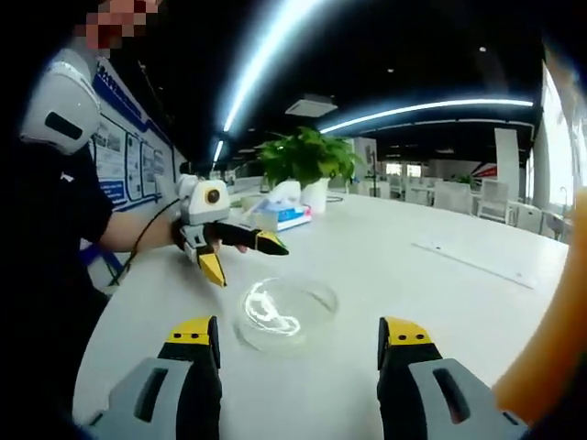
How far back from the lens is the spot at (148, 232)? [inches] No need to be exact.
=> approximately 11 inches
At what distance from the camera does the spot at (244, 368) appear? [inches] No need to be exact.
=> approximately 5 inches
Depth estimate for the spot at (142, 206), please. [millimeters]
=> approximately 2604 millimeters
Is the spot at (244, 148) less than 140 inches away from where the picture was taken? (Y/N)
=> N
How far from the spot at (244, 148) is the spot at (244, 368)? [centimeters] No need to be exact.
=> approximately 623 centimeters
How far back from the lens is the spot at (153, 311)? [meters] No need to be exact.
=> approximately 0.17 meters
